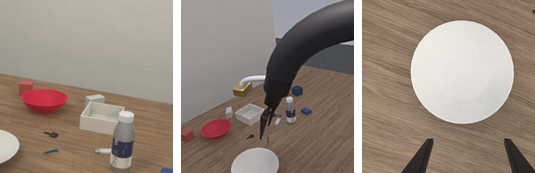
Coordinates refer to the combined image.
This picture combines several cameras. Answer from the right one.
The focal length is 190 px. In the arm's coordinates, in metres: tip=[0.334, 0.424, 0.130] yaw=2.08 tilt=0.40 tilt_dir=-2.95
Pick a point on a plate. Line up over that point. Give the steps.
Plate: pixel (462, 72)
Going straight down, the gripper lands at: (454, 114)
Offset right in the image ≈ 0.014 m
Offset up in the image ≈ 0.071 m
Image right, in the arm's axes = (cos(yaw), sin(yaw)) = (cos(2.08), sin(2.08)) = (-0.487, 0.873)
Image up, in the arm's axes = (-sin(yaw), cos(yaw)) = (-0.873, -0.487)
Move = offset right * image right + offset up * image up = 0.014 * (-0.487, 0.873) + 0.071 * (-0.873, -0.487) = (-0.069, -0.022) m
Goal = tip + move = (0.334, 0.424) + (-0.069, -0.022) = (0.265, 0.402) m
Length of the move = sqrt((-0.069)^2 + (-0.022)^2) = 0.072 m
Lined up before moving (within 0.02 m)? 0.072 >= 0.02, so no
